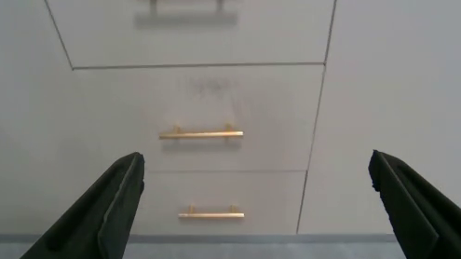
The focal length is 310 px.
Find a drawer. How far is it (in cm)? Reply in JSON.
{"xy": [118, 33], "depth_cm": 41.1}
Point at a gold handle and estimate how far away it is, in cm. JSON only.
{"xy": [232, 214], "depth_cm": 69.0}
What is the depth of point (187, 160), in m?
0.575
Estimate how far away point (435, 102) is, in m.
0.484
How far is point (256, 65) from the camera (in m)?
0.442
